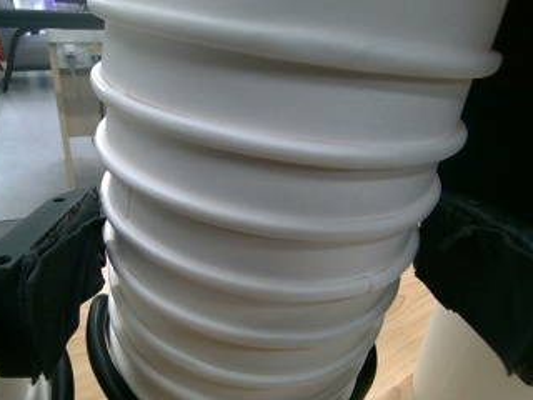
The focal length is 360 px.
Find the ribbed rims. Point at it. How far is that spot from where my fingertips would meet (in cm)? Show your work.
Where the fingertips would meet: at (253, 223), depth ≈ 11.4 cm
Ribbed rims: at (270, 250), depth ≈ 5.7 cm
Forward = object depth − fingertip depth = 5.7 − 11.4 = -5.7 cm
Right of the fingertips ≈ -0.2 cm
Down from the fingertips ≈ 0.1 cm
Distance = √(forward² + right² + down²) = √((-5.7)² + (-0.2)² + 0.1²) = 5.7 cm
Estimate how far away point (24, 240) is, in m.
0.07
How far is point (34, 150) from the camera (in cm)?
204.0
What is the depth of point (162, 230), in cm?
6.2
